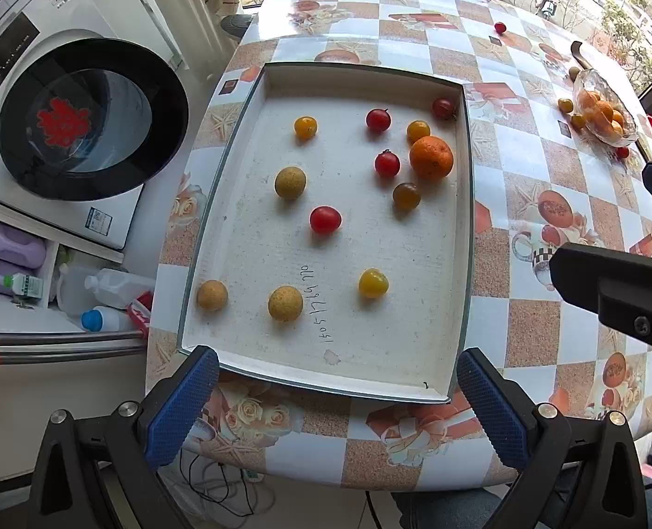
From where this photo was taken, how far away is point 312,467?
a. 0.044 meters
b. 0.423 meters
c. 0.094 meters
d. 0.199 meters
d
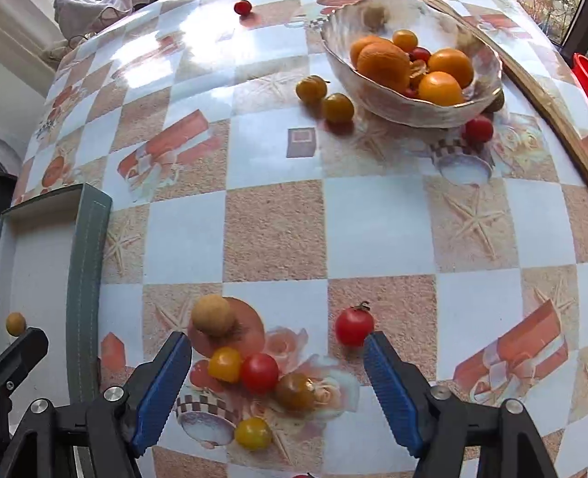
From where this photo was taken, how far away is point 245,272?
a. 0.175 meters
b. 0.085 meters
a
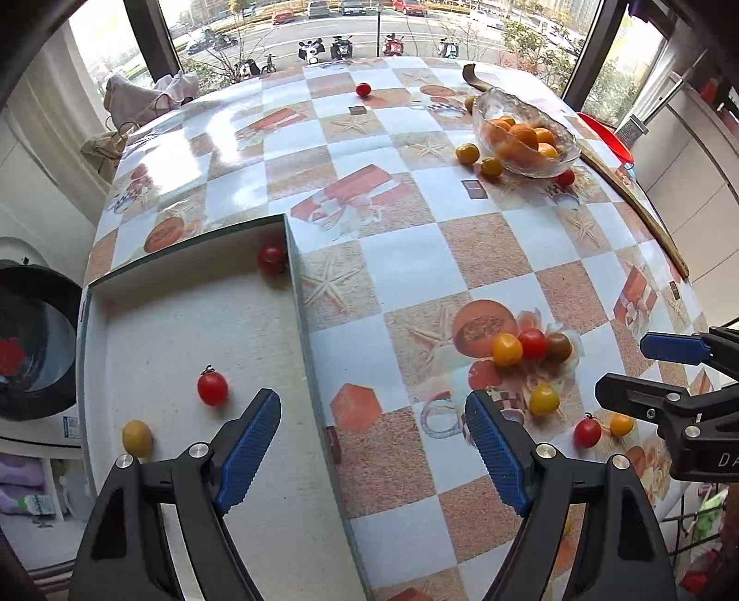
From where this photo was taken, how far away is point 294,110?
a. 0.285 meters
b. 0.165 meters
a
